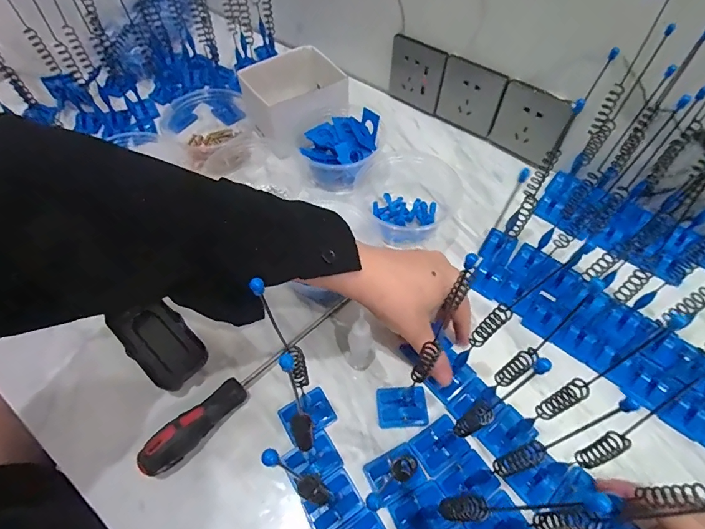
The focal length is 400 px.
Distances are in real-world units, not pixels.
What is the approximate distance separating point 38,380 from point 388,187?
42.7 centimetres

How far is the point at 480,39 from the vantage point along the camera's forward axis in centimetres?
47.6

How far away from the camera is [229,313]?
0.332 m

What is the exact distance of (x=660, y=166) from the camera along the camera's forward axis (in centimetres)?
41.4

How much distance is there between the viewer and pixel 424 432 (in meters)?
0.348

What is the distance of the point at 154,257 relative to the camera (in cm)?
28.5

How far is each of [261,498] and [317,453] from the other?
5.5cm

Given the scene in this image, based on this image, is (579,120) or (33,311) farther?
(579,120)

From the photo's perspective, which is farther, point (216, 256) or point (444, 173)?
point (444, 173)

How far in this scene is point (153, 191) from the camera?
0.851 ft

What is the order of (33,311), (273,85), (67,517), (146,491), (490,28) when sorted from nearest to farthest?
(33,311) → (146,491) → (67,517) → (490,28) → (273,85)

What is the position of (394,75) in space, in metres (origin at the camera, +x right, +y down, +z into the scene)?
(0.061, -0.275, 0.580)

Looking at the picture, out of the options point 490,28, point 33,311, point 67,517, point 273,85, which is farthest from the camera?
point 273,85

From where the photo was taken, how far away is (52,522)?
393 mm

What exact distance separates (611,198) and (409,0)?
344 mm

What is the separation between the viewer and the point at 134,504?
321 mm

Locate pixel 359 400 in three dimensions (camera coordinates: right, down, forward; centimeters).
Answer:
(0.7, 12.7, 37.2)

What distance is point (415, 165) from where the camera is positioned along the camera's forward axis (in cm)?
50.8

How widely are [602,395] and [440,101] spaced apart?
0.417m

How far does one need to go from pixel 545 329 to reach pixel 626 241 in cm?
15.9

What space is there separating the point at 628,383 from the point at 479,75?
388 mm

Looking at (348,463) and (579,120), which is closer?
(348,463)

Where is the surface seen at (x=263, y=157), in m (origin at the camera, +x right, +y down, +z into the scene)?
(-0.119, -0.143, 0.533)
